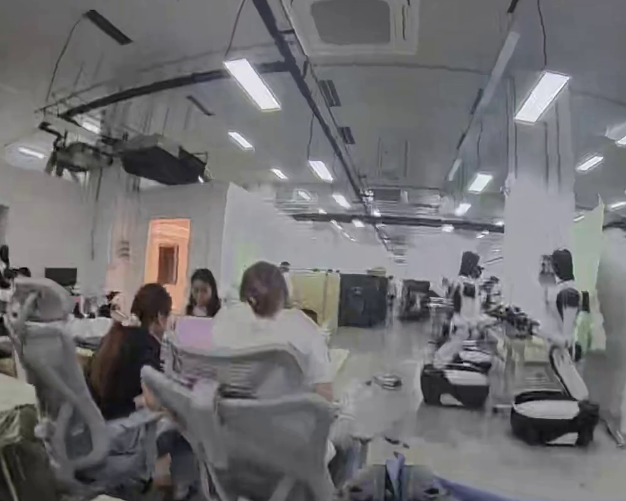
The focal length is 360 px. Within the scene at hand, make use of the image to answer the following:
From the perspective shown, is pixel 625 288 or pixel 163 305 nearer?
pixel 163 305

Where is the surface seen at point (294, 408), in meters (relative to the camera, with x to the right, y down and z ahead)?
(-0.047, 0.320, 0.690)

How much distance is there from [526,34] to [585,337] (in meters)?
4.151

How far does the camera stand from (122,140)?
5979 millimetres

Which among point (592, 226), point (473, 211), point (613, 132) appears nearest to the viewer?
point (592, 226)

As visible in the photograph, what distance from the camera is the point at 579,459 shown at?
170.1cm

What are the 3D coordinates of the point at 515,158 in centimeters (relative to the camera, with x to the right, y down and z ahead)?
(314.3, -162.3, 507.2)

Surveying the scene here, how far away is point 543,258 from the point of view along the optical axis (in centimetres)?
464.8

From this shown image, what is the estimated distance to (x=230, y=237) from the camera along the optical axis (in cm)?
680.7

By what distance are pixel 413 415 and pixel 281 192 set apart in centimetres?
596.6

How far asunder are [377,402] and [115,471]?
2.587m

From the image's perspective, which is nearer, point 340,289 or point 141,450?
point 141,450

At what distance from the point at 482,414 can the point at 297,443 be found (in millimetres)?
2724

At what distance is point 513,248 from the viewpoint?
16.265 feet

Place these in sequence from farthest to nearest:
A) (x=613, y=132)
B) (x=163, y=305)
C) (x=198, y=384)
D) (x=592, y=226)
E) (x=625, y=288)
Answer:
(x=613, y=132)
(x=592, y=226)
(x=625, y=288)
(x=163, y=305)
(x=198, y=384)

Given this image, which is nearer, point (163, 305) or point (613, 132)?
point (163, 305)

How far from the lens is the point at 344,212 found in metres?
7.855

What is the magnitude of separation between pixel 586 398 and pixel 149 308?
9.665ft

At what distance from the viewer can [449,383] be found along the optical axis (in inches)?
116.73

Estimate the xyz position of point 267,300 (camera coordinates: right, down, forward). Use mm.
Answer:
(-154, 163, 1208)

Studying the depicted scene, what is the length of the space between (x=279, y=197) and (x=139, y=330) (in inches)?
262.72

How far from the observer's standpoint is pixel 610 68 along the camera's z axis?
12.504 feet

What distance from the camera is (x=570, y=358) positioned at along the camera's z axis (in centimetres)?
211.1
